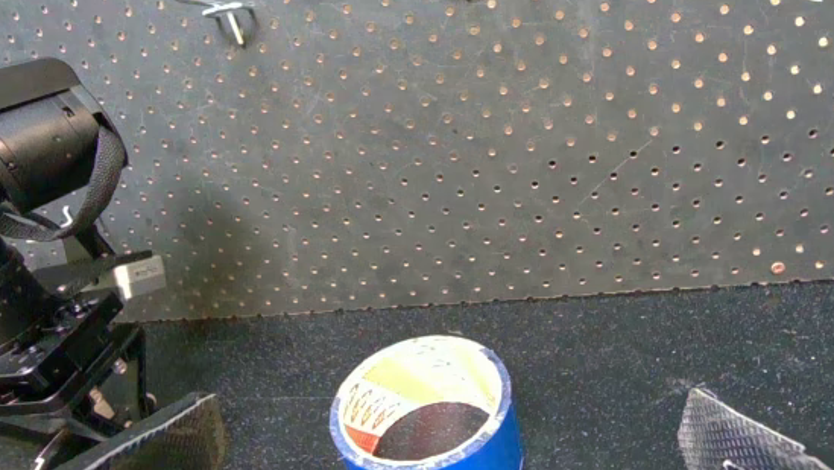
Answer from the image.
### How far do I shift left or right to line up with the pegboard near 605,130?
right by 3.6 inches

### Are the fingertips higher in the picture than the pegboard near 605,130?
no

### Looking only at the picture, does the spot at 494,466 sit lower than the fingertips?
yes

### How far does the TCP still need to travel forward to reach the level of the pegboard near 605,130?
approx. 9.3 inches

